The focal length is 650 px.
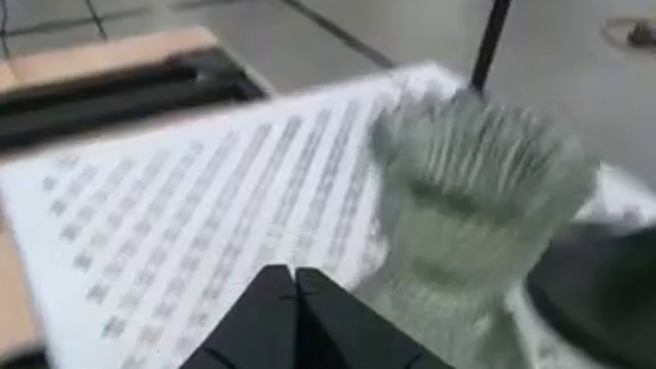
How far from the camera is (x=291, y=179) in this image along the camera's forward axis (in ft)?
0.85

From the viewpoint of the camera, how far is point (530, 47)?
291.2 cm

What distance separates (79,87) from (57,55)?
0.10 metres

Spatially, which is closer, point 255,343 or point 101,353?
point 255,343

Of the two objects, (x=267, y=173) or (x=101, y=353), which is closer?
(x=101, y=353)

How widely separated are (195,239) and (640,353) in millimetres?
138

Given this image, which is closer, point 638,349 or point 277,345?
point 277,345

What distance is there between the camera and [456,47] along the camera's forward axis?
2836 mm

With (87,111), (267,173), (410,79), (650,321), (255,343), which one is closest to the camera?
(255,343)

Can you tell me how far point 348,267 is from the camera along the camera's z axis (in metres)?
0.22

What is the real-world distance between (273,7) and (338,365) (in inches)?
122.22

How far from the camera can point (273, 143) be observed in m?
0.28

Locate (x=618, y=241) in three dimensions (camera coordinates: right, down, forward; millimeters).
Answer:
(88, 18, 217)

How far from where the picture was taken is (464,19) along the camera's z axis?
3100mm

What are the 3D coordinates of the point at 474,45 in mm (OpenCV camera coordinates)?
(601, -588, 2871)

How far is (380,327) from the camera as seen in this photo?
3.24 inches

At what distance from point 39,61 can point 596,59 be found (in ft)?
8.68

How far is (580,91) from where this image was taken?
2610mm

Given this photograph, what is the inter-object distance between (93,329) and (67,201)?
0.07 m

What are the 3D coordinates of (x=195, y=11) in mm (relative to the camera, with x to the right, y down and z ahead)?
(-609, -792, 2922)

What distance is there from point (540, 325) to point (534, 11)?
3297 millimetres

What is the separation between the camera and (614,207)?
0.872 ft

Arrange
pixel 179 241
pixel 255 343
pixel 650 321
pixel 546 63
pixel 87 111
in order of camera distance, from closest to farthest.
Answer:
1. pixel 255 343
2. pixel 650 321
3. pixel 179 241
4. pixel 87 111
5. pixel 546 63
